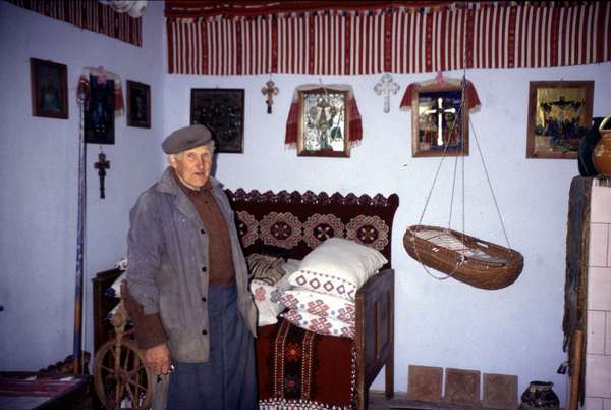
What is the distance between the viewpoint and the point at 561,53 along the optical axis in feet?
12.3

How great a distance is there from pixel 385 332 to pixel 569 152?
1.95 meters

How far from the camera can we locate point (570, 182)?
3.86 m

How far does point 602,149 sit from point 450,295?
5.39 ft

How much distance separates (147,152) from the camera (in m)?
4.27

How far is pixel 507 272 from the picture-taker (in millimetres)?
3398

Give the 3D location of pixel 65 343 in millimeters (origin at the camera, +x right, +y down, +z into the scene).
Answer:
(-1583, 911, 3338)

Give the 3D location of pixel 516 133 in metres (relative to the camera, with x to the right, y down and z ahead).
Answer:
(1.64, -0.56, 3.93)

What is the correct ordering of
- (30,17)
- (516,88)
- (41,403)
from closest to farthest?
(41,403) → (30,17) → (516,88)

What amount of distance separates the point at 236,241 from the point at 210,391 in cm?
74

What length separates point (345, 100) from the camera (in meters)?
4.19

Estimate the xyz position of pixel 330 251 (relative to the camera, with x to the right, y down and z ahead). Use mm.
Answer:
(177, 329, 3594)

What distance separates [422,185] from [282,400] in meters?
2.00

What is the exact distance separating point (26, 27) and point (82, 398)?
2.17m

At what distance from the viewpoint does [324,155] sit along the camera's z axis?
14.0 feet

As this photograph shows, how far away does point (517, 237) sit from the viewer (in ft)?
13.0

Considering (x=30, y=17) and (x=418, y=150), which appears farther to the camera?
(x=418, y=150)

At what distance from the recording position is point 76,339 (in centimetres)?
314

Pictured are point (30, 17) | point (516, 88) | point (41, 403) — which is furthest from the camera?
point (516, 88)

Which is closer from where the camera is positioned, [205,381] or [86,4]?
[205,381]

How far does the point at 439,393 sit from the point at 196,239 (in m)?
2.67

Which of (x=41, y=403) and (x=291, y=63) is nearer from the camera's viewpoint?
(x=41, y=403)

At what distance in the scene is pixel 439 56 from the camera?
3.98 metres
